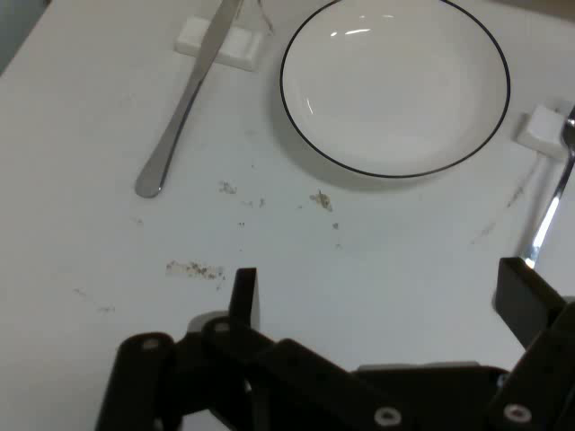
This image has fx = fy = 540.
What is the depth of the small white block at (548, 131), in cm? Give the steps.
True size ≈ 3.5 cm
Edge pixels: (539, 151), (557, 113)
Size in pixels = √((557 - 539)² + (151 - 113)²) = 42 px
Depth = focal length · true size / size in pixels = 540 · 3.5 / 42 = 45.0 cm
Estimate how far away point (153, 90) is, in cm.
48.1
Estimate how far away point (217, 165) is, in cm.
44.9
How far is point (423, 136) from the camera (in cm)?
44.7
